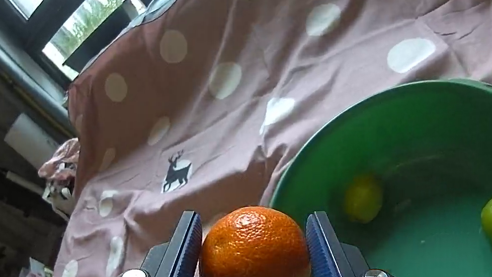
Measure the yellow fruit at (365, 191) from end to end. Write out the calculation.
Real size ≈ 4.3 cm
Edges: (357, 222), (370, 172)
Size in the image = sqrt((370 - 357)^2 + (222 - 172)^2) = 52 px
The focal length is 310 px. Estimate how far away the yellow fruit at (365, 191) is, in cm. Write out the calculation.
Depth = focal length * real size / size in the image = 310 * 4.3 / 52 = 25.6 cm
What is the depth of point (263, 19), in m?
0.52
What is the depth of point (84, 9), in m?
1.14
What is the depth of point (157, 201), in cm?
41.2
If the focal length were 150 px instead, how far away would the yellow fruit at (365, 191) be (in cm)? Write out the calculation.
Depth = focal length * real size / size in the image = 150 * 4.3 / 52 = 12.4 cm
